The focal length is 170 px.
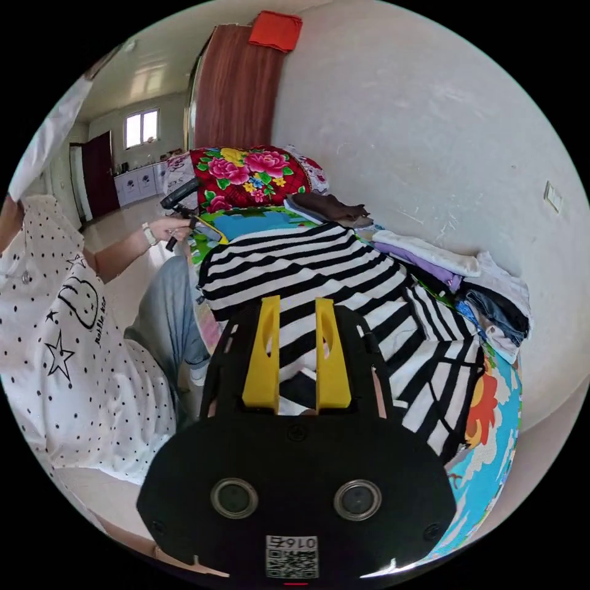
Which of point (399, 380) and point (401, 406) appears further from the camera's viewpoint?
point (399, 380)

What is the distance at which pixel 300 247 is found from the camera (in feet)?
2.153

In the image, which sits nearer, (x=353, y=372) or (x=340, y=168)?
(x=353, y=372)

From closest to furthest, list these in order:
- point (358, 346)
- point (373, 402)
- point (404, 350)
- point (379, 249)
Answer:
point (373, 402) → point (358, 346) → point (404, 350) → point (379, 249)

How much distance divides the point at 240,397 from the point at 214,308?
1.258ft

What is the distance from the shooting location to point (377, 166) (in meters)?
0.859

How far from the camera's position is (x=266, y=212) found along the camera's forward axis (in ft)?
2.980

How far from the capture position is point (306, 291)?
0.473 m

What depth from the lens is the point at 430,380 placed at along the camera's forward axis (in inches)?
12.01

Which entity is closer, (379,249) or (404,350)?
(404,350)

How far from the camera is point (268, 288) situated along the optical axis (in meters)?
0.459

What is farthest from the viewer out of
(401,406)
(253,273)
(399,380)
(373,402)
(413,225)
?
(413,225)

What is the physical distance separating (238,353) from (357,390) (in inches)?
2.17

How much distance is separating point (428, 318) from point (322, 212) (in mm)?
713

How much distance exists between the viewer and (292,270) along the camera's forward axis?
0.541 meters

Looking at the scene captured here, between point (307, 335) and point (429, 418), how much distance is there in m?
0.320

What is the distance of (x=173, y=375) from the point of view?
49.2 centimetres

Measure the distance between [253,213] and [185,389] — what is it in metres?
1.078

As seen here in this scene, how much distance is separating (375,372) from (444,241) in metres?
1.126

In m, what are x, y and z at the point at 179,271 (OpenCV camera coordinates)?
(-0.473, -0.120, 0.604)

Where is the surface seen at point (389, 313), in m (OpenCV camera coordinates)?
(0.258, 0.034, 0.444)

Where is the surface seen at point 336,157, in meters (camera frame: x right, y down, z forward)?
(0.303, -1.088, 1.039)

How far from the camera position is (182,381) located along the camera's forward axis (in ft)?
2.685
